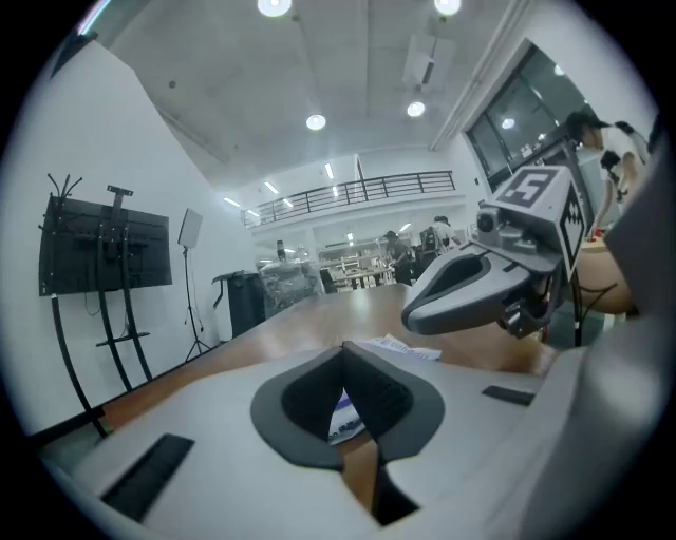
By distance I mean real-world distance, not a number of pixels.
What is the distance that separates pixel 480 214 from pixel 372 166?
6.297m

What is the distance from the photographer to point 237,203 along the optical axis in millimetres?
6411

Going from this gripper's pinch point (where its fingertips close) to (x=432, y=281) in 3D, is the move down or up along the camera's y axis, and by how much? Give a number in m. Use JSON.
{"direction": "up", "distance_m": 0.040}

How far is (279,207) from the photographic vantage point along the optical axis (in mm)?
5523

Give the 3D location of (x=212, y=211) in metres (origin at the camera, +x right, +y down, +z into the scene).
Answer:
(-2.126, -0.937, 2.168)

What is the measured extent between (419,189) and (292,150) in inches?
182.22

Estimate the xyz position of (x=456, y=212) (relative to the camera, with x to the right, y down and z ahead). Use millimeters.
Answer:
(4418, -2100, 5132)

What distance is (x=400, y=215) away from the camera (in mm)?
5125

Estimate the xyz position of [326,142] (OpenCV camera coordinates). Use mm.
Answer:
(-464, -4238, 4608)

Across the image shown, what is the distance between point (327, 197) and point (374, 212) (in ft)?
5.431

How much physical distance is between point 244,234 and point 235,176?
4.150m

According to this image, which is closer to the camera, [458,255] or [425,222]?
[458,255]

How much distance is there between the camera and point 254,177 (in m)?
5.459

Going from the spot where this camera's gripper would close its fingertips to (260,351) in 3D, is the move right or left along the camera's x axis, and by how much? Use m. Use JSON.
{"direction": "left", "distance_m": 0.180}

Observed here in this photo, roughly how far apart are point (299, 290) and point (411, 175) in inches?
222.60

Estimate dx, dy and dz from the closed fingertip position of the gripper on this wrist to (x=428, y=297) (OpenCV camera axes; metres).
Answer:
(0.067, -0.027, 0.017)

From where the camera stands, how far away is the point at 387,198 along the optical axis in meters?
4.725

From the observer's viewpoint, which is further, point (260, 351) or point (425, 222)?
point (425, 222)

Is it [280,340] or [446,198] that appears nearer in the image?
[280,340]

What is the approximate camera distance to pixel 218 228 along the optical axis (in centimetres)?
228.0

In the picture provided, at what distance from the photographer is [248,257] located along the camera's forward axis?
10.319 ft

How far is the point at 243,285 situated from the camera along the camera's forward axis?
171.7 cm

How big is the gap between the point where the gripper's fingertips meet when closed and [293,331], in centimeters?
35.1

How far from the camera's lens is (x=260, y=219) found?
5.553 meters

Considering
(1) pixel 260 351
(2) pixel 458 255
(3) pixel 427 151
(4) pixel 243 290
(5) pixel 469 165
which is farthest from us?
(3) pixel 427 151

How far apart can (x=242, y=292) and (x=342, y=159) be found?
5930mm

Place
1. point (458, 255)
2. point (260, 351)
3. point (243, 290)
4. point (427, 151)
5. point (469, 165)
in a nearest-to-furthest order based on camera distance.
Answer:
point (458, 255) < point (260, 351) < point (243, 290) < point (469, 165) < point (427, 151)
